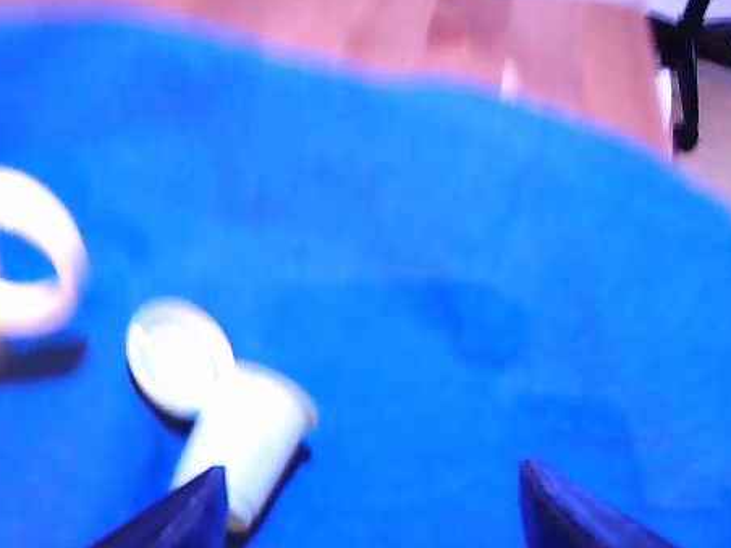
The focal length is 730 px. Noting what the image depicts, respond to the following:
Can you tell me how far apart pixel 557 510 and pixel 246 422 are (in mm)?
112

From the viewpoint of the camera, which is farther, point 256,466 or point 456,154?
point 456,154

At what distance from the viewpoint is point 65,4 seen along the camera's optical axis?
0.437 m

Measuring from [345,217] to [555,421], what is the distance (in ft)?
0.373

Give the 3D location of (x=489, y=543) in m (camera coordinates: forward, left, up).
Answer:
(0.203, -0.035, -0.076)

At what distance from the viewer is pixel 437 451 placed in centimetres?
22.4

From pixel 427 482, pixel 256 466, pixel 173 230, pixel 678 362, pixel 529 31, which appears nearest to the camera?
pixel 256 466

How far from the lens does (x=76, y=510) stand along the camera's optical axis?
19.3cm

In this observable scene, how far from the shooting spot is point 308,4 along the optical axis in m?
0.458

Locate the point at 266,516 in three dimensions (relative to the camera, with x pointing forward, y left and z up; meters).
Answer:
(0.203, 0.028, -0.069)

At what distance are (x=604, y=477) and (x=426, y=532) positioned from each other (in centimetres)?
5.6

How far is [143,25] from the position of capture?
1.110ft

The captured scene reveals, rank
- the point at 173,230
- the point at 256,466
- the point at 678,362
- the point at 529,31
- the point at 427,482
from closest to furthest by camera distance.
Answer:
the point at 256,466
the point at 427,482
the point at 678,362
the point at 173,230
the point at 529,31

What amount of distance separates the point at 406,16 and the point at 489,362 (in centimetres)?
27.7

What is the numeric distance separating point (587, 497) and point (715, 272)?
189 mm

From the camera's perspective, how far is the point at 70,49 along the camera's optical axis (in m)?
0.329

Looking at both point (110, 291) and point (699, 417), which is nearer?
point (699, 417)

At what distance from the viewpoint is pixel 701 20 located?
71.64 inches

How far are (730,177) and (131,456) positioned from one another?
1671mm

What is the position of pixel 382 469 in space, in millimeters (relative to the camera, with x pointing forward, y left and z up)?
(218, -5, -59)

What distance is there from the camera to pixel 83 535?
187 millimetres

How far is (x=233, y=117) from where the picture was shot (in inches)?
12.25

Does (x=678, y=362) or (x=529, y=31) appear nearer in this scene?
(x=678, y=362)
